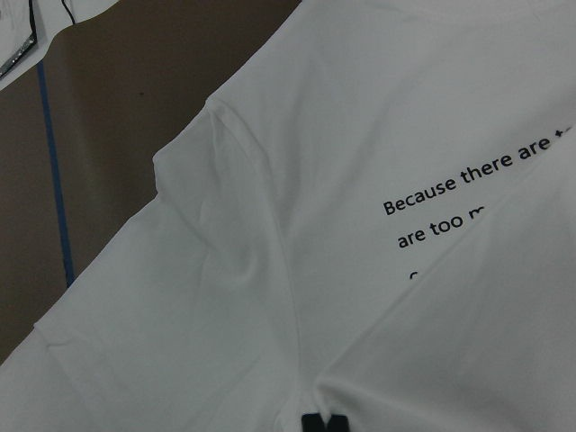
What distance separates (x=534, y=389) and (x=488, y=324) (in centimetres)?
3.9

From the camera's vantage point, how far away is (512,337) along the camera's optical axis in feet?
0.723

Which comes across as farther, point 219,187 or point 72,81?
point 72,81

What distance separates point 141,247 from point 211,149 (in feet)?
0.334

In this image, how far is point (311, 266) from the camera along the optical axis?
28.4 centimetres

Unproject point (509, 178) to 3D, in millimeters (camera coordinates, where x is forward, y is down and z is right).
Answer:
(244, -21, 130)

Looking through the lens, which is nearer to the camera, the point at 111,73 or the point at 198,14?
the point at 198,14

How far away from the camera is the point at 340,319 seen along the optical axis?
0.269m

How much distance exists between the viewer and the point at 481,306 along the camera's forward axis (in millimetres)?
222

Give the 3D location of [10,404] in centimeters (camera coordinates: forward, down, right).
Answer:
(38.0, 17.5, -25.6)

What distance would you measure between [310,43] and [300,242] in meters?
0.152

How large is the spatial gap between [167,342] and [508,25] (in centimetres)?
32.3

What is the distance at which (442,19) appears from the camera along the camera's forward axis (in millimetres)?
278

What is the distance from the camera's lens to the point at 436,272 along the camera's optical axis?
0.223 meters

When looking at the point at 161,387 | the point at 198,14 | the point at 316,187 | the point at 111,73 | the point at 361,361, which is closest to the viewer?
the point at 361,361

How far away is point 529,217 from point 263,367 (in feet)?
0.624

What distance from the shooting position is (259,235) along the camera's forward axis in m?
0.305

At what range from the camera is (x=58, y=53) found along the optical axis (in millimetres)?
438

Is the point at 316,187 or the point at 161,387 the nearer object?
the point at 316,187

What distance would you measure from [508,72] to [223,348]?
263mm

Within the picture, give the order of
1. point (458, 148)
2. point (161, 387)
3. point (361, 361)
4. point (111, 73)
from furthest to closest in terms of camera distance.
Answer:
1. point (111, 73)
2. point (161, 387)
3. point (458, 148)
4. point (361, 361)

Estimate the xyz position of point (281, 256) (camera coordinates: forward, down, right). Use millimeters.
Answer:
(295, 30, -6)

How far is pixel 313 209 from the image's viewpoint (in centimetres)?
29.1
